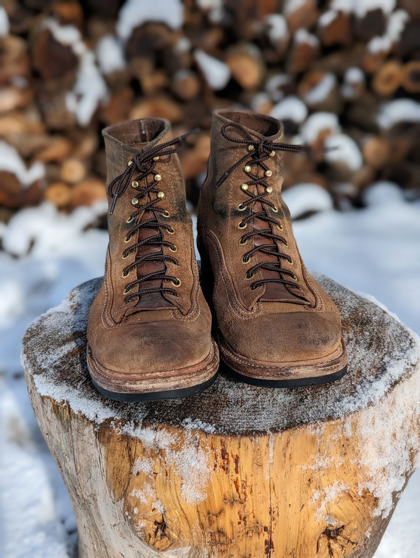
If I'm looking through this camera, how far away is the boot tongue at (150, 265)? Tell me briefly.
The range from the camera to the boot tongue at (150, 265) is 25.4 in.
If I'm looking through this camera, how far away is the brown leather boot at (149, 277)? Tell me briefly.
The range from the camera to the brown leather boot at (149, 277) is 25.0 in.
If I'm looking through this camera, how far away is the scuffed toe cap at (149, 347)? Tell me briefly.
The range from the camera to the scuffed toe cap at (149, 347) is 22.5 in.
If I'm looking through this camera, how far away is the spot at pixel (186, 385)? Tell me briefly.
The range from the camera to the spot at pixel (186, 385) is 22.4 in.
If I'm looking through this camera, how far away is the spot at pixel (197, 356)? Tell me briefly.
The range from the camera to the spot at pixel (197, 356) is 22.7 in.
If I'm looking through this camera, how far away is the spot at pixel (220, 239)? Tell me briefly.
The range from the camera to the spot at pixel (220, 239) is 26.9 in.
